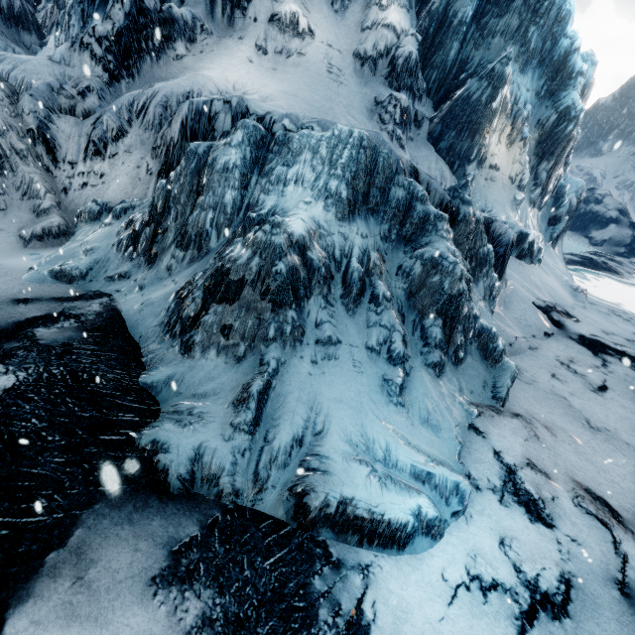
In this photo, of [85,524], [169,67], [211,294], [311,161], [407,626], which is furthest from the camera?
[169,67]

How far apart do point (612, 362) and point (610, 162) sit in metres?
89.3

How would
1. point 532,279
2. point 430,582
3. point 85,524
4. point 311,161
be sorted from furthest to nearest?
point 532,279
point 311,161
point 430,582
point 85,524

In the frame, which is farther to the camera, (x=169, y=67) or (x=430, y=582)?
(x=169, y=67)

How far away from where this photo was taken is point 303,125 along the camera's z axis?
8305 mm

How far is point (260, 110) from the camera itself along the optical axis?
28.7 feet

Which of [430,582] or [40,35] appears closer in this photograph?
[430,582]

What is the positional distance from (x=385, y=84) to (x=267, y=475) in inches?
770

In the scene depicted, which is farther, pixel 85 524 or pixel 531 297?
pixel 531 297

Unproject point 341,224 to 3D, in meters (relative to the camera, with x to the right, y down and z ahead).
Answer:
(0.61, -2.31, 7.91)

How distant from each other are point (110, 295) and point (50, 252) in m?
3.59

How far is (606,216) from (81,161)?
55.6 metres

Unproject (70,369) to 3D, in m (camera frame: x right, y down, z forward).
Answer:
(-4.00, 0.84, 5.15)

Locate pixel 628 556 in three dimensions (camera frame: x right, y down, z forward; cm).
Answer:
(547, 420, 559)

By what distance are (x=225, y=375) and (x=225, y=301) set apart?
1.46 meters

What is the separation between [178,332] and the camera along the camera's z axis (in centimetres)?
663

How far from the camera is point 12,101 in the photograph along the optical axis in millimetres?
9594

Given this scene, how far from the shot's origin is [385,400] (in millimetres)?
6582

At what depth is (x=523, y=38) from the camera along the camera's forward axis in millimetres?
17391

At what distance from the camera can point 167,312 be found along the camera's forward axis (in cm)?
728

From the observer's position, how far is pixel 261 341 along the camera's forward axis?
6281 mm

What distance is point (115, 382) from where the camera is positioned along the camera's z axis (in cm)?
552

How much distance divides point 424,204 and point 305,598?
8.41 metres
